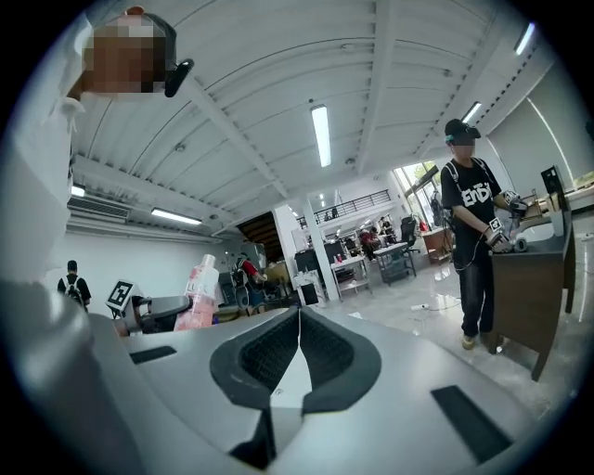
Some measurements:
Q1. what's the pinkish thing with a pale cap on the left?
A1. it looks like a bottle with a pink body and a white label or lettering.

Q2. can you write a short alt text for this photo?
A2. a fisheye view from a gripper shows a big indoor workspace with several people and a sloping ceiling.

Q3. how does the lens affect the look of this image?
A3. it's a wide fisheye shot, with curved distortion and dark rounded corners.

Q4. Figure out whether the bottle at (197, 296) or the surface at (354, 163) is nearer the camera.
A4. The bottle at (197, 296).

